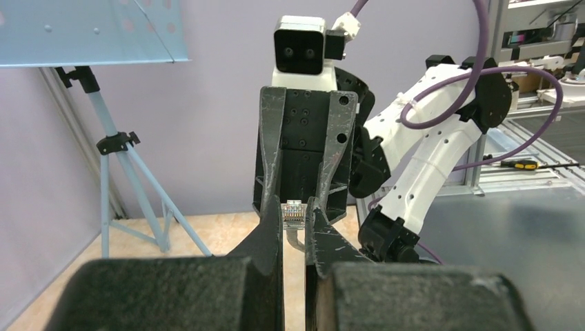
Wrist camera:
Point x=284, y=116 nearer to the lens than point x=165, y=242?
yes

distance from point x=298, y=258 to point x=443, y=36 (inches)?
27.7

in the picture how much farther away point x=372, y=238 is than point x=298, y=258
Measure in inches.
15.8

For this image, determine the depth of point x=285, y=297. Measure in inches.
1.9

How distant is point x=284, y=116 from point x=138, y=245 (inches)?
27.1

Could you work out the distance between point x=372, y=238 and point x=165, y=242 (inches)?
19.2

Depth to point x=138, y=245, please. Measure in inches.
29.7

